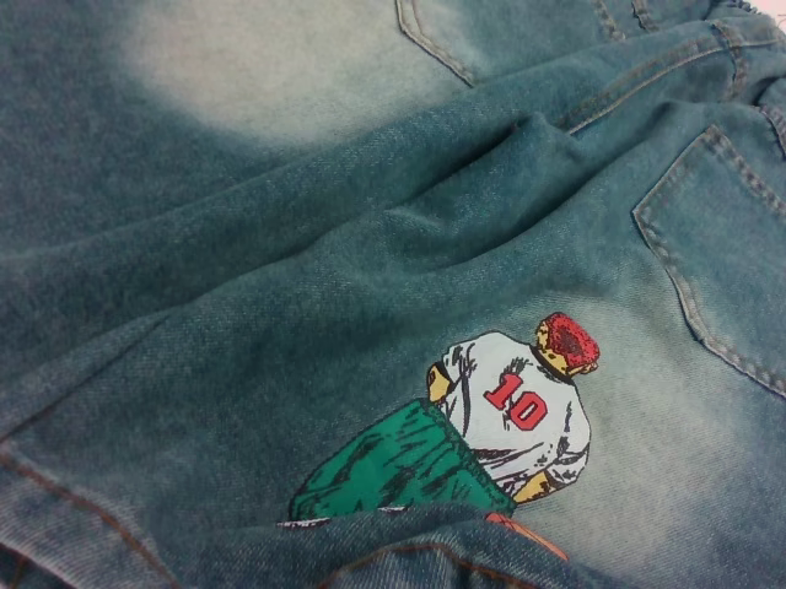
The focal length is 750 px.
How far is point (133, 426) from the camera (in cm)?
18.9
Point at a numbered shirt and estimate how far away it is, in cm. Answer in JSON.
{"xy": [513, 410], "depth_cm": 25.1}
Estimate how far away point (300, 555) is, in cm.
17.9
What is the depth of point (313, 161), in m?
0.248
